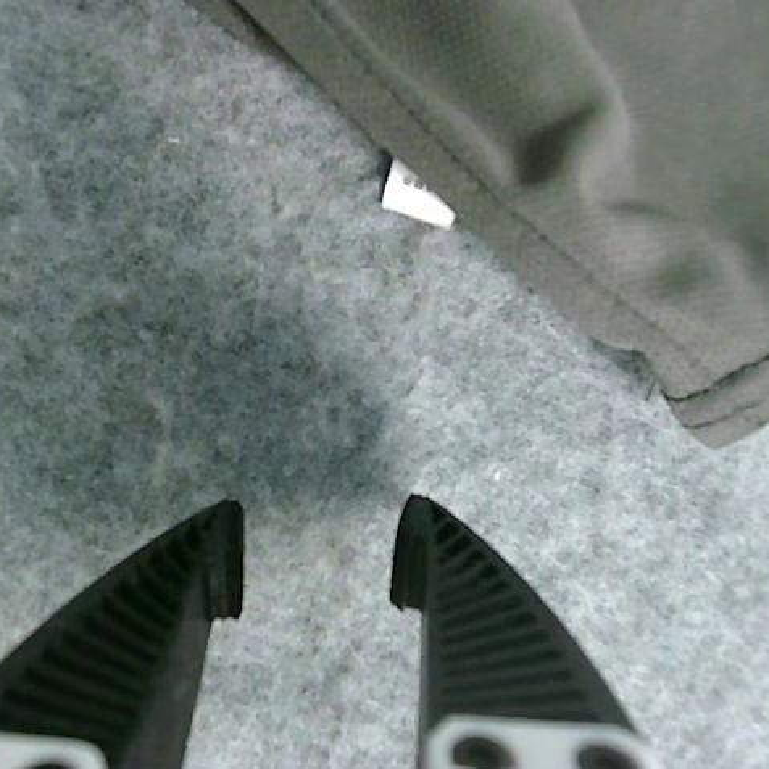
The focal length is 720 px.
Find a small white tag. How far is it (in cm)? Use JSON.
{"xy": [416, 191], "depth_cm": 13.9}
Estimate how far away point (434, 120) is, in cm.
13.6
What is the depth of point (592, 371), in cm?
14.0
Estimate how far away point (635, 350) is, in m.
0.139
